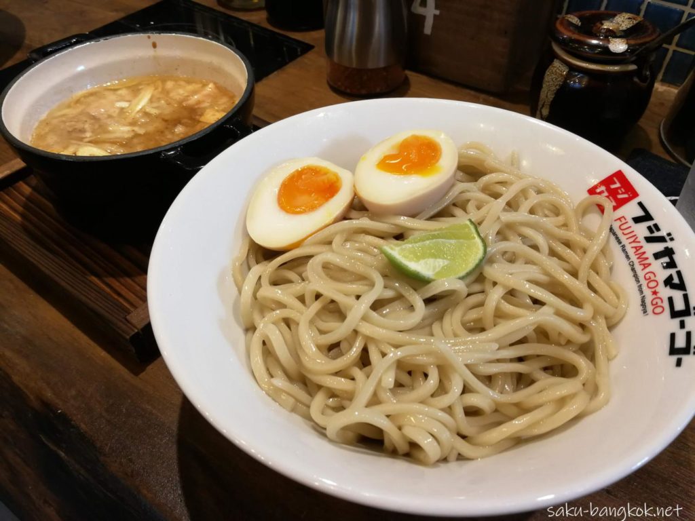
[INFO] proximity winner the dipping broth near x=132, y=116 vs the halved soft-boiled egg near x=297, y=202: The halved soft-boiled egg.
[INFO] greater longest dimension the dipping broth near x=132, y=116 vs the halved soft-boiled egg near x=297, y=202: The dipping broth.
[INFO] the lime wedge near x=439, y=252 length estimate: 2 inches.
